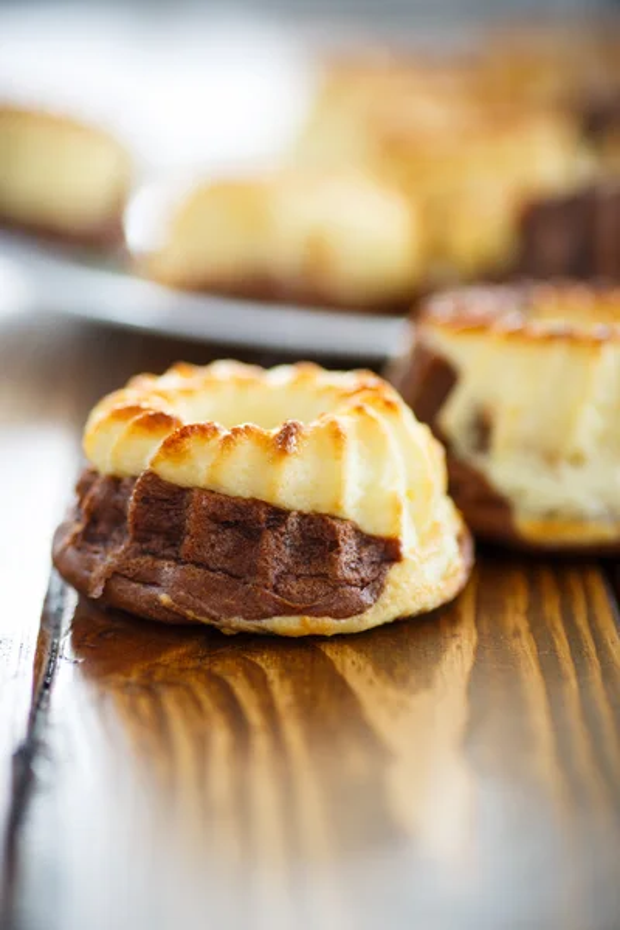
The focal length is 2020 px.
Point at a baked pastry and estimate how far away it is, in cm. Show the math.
Location: (262, 504)
Edge pixels: (79, 492), (458, 516)
Size in pixels = √((458 − 79)² + (516 − 492)²) = 380 px
Physical size ≈ 6.8 cm
Depth = focal length × physical size / size in pixels = 2020 × 6.8 / 380 = 36.1 cm
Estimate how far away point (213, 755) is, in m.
0.321
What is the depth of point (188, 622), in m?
0.360
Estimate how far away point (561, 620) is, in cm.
37.7
